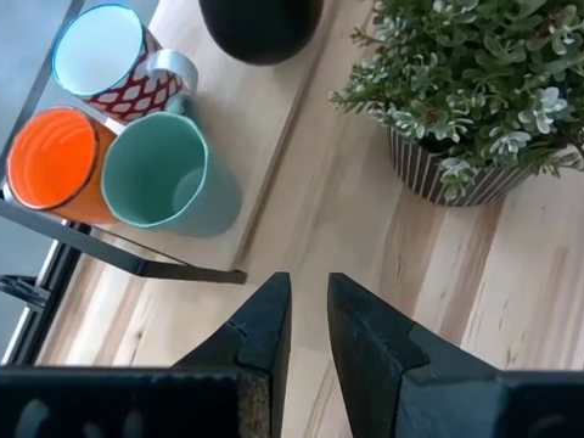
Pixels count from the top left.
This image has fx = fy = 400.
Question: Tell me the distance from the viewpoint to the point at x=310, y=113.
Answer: 422 millimetres

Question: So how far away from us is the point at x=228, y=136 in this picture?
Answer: 388 millimetres

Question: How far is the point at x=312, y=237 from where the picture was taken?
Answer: 392 millimetres

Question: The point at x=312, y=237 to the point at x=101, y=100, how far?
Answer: 222 millimetres

